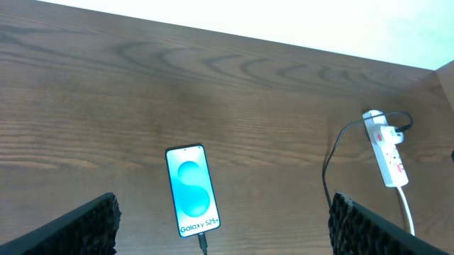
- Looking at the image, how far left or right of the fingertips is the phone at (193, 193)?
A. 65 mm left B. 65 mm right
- A
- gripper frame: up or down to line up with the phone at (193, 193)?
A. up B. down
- B
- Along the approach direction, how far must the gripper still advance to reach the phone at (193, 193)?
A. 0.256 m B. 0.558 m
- A
